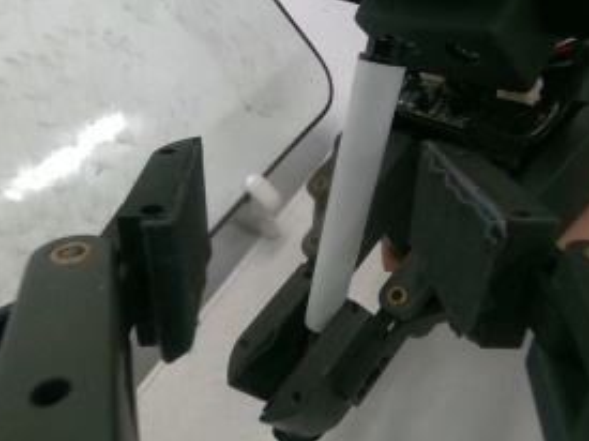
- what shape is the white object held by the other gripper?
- long, thin cylinder
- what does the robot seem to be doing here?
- passing a white rod between two grippers
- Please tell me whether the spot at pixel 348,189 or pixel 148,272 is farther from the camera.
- the spot at pixel 348,189
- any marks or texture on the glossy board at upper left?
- It has faint grey smudges and a bright streak of glare.
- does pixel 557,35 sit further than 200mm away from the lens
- no
